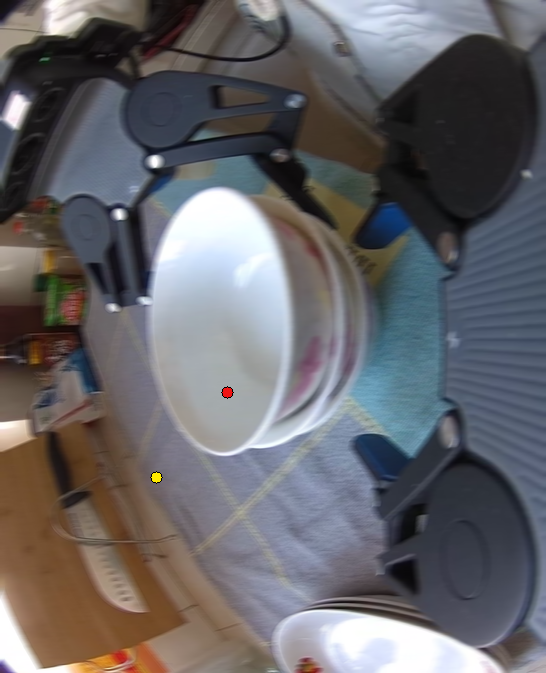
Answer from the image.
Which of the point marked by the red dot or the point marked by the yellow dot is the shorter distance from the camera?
point marked by the red dot
